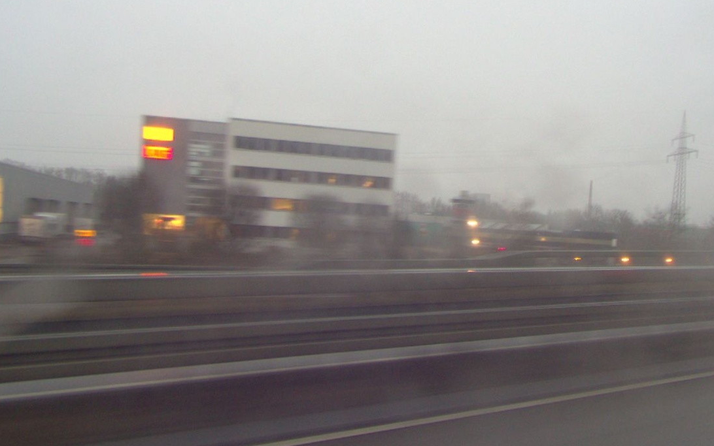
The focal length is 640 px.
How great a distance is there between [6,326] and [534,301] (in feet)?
17.7

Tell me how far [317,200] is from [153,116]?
3352 cm

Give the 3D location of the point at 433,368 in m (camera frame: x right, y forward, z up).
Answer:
(0.80, 6.74, -1.47)

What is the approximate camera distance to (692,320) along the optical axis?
9588mm

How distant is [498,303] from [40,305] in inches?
187

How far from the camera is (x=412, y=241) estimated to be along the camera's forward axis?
3712 centimetres

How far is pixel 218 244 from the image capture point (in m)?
29.7

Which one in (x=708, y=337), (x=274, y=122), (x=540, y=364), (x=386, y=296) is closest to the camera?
(x=386, y=296)

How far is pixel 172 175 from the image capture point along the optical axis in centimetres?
7835

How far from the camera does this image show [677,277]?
31.3ft

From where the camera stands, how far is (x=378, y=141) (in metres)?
80.0

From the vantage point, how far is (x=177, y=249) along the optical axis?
28204 millimetres

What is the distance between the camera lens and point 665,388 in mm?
6516

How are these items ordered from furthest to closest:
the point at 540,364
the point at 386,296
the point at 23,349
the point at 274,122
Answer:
the point at 274,122 → the point at 540,364 → the point at 386,296 → the point at 23,349

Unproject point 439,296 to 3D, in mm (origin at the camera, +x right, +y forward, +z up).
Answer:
(985, 7679, -843)

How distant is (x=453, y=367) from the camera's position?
22.6 feet

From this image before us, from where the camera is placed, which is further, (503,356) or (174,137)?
(174,137)

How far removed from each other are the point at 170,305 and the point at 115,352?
0.85 meters

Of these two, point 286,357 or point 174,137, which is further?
point 174,137

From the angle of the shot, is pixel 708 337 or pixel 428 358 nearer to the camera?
pixel 428 358

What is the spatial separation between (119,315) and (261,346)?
1238 millimetres

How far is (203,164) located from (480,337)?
247 ft

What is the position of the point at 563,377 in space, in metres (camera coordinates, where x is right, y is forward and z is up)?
(2.23, 6.89, -1.60)
